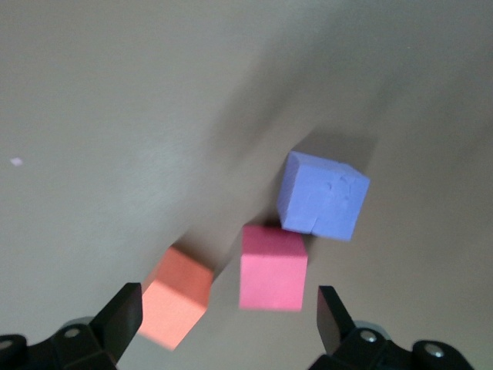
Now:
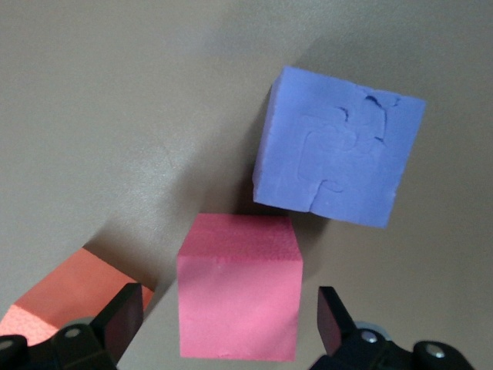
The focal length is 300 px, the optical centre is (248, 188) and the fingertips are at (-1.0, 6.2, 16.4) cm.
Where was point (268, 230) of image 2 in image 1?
[287, 238]
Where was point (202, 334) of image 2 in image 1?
[252, 296]
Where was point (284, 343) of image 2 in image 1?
[296, 301]
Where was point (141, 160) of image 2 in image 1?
[208, 194]
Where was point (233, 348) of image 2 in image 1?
[268, 303]
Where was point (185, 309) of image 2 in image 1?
[244, 282]
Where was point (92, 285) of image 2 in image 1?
[182, 269]
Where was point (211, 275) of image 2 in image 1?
[258, 265]
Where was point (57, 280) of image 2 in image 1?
[165, 267]
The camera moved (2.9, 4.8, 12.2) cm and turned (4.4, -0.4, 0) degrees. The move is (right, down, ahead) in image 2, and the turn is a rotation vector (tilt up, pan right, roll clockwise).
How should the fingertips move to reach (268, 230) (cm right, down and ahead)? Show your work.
Same point in image 1: (287, 238)
Lens distortion: small
Without the rotation = (287, 238) rotated by (-4.4, 0.4, 0) degrees = (290, 262)
Parallax in y = 262 - 230 = 32 px
Pixels from centre = 262 - 188 = 74 px
Depth = (focal length × move down - pixels from centre × move ahead) / parallax = (300 × 4.8 - 74 × 12.2) / 32 = (1440 - 902.8) / 32 = 537.2 / 32 = 16.8 cm
Right of the camera = (x - centre x) × depth / focal length = (268 - 248) × 16.8 / 300 = 1.1 cm
Down from the camera = (y - centre y) × depth / focal length = (230 - 188) × 16.8 / 300 = 2.4 cm
Offset = (right, down, depth) - fingertips = (1.1, 2.4, 16.8) - (-1.0, 6.2, 16.4) = (2.1, -3.8, 0.4) cm
Would the fingertips close on that exact spot? no
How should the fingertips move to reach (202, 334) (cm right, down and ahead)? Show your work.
Same point in image 1: (252, 296)
Lens distortion: small
Without the rotation = (252, 296) rotated by (-4.4, 0.4, 0) degrees = (254, 323)
Parallax in x = 254 - 202 = 52 px
Pixels from centre = 254 - 248 = 6 px
Depth = (focal length × move right - pixels from centre × move ahead) / parallax = (300 × 2.9 - 6 × 12.2) / 52 = (870 - 73.2) / 52 = 796.8 / 52 = 15.3 cm
Right of the camera = (x - centre x) × depth / focal length = (202 - 248) × 15.3 / 300 = -2.3 cm
Down from the camera = (y - centre y) × depth / focal length = (334 - 188) × 15.3 / 300 = 7.4 cm
Offset = (right, down, depth) - fingertips = (-2.3, 7.4, 15.3) - (-1.0, 6.2, 16.4) = (-1.3, 1.2, -1.1) cm
Would the fingertips close on that exact spot? maybe
